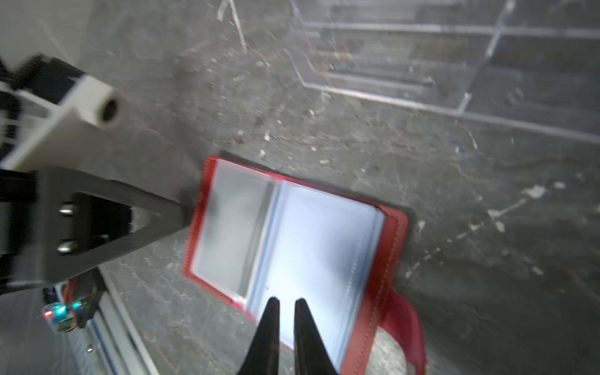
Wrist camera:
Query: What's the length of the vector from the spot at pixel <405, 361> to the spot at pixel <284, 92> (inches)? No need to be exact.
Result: 7 in.
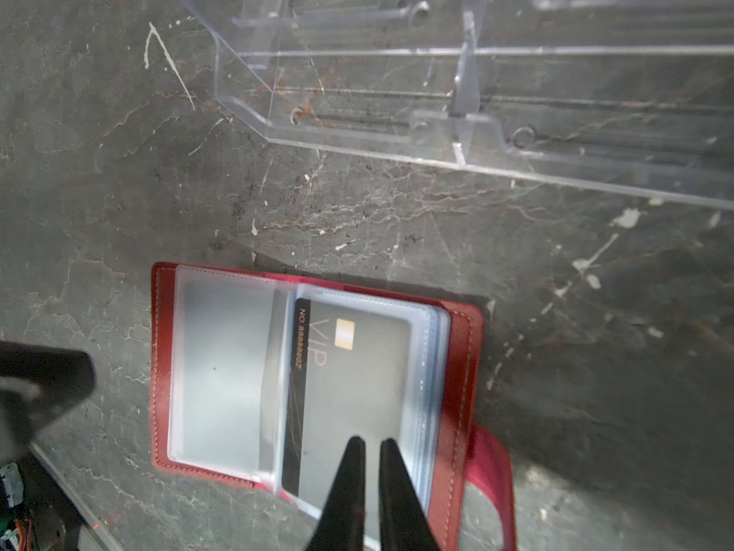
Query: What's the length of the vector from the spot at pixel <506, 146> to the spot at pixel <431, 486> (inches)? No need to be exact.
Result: 5 in.
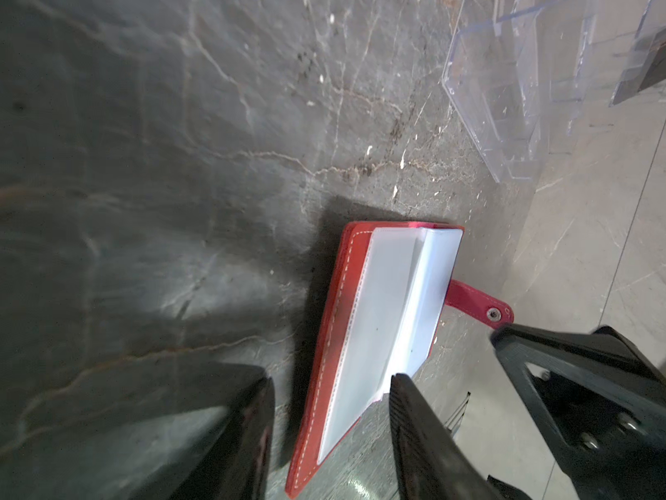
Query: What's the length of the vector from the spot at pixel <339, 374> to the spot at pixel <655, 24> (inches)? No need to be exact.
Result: 10 in.
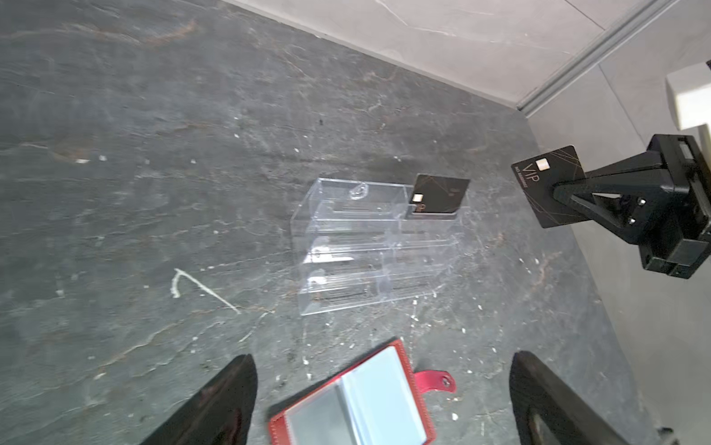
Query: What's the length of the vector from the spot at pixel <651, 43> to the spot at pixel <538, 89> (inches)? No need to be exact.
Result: 9 in.
